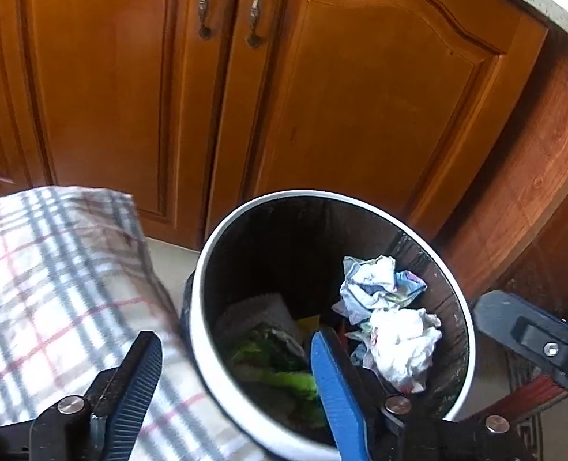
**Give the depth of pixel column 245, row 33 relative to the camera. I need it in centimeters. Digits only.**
45.4

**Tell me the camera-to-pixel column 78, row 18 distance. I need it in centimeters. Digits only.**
43.2

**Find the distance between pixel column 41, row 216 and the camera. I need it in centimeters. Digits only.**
22.8

